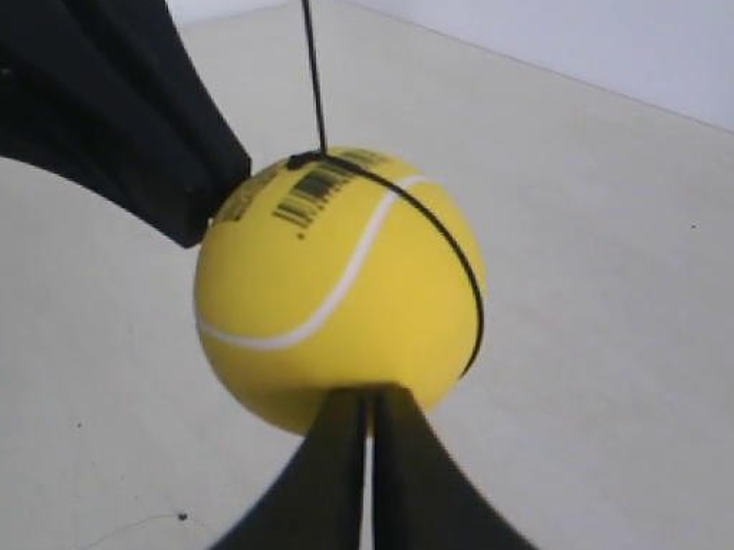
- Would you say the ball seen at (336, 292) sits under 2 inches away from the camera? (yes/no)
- no
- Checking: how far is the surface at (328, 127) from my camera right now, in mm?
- 608 millimetres
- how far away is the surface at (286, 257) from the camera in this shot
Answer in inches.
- 4.4 inches
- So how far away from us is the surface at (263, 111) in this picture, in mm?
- 644 millimetres
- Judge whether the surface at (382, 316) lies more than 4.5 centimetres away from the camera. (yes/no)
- yes
